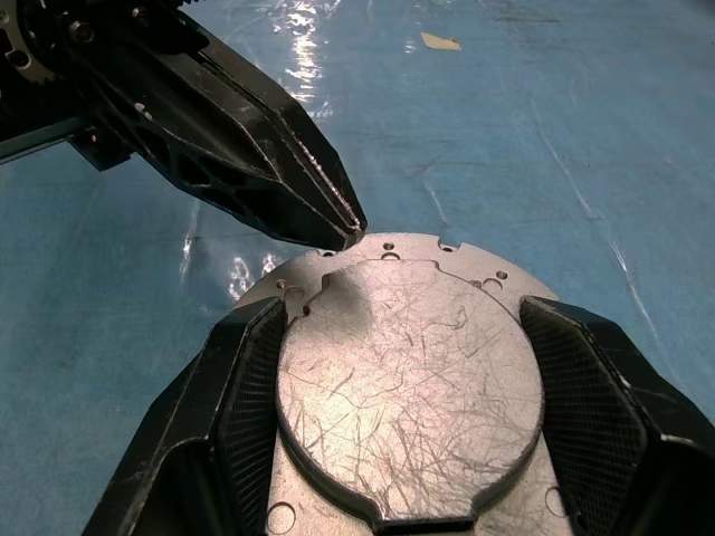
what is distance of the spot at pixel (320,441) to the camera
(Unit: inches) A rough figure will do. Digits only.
3
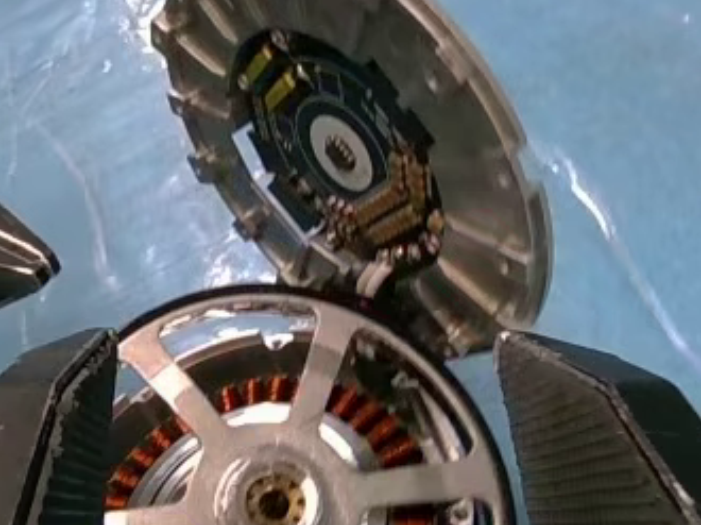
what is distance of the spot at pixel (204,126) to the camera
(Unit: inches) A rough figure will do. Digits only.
7
